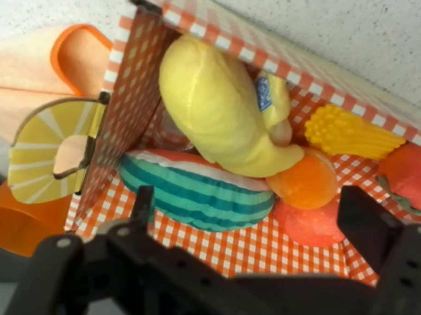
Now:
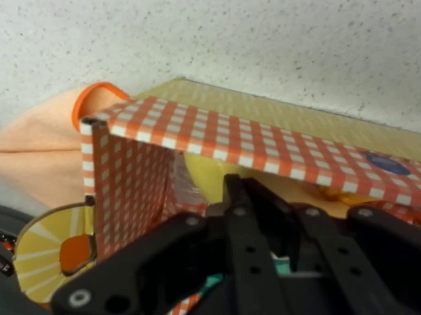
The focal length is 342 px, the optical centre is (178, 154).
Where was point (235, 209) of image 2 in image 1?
on the gripper
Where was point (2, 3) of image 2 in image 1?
out of view
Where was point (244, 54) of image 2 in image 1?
hidden
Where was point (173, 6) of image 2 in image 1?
out of view
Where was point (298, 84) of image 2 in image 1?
hidden
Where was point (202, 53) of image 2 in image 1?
hidden
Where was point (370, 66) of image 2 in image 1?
[292, 35]
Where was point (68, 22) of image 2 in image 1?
out of view
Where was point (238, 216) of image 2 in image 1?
on the gripper
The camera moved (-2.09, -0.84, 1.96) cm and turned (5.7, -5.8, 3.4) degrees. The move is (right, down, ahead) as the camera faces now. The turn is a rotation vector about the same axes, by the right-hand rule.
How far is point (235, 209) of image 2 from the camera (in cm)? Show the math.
In image 1: it moves with the camera, so can't triangulate
Depth by eye ≈ 12.8 cm
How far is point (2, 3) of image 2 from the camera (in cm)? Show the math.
In image 1: out of view, so can't triangulate
Depth by eye ≈ 22.4 cm
